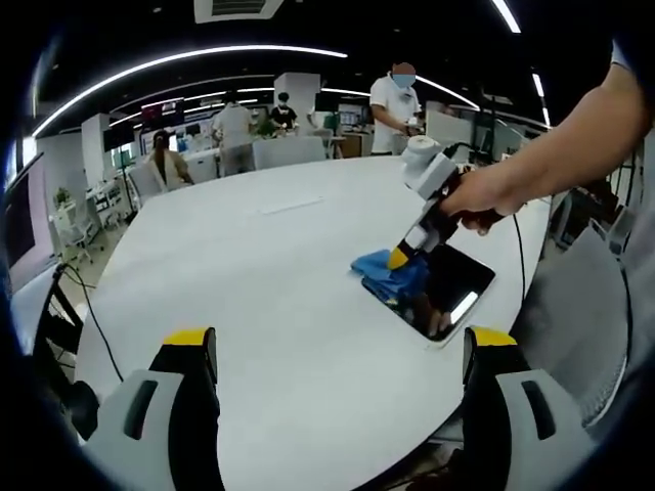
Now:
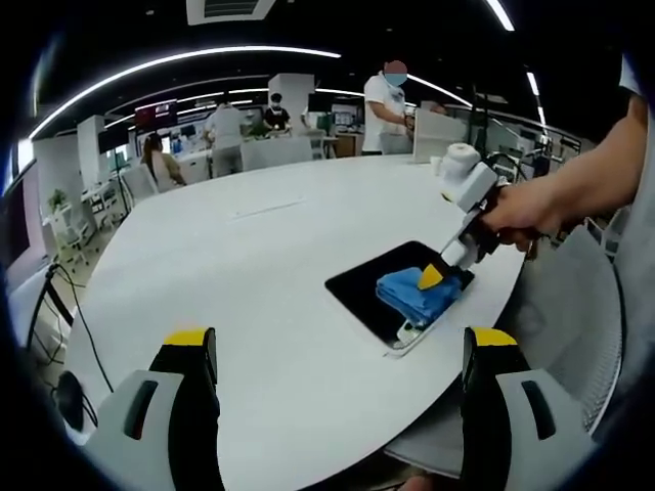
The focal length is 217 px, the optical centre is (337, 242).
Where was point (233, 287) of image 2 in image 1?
[261, 289]
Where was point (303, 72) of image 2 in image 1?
[309, 71]
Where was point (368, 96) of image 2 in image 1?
[374, 97]
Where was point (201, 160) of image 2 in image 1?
[208, 158]
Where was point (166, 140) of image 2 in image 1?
[173, 138]
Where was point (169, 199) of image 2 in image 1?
[179, 198]
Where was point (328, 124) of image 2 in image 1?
[334, 123]
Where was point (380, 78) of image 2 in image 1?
[387, 79]
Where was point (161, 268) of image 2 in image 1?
[178, 268]
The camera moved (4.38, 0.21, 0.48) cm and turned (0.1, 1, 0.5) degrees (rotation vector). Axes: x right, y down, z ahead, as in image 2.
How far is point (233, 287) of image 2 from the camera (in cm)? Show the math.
In image 1: (261, 289)
Lens distortion: too large to triangulate
Estimated depth ≈ 33.3 cm
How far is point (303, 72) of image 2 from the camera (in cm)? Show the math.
In image 1: (309, 71)
Lens distortion: too large to triangulate
Estimated depth ≈ 428.2 cm
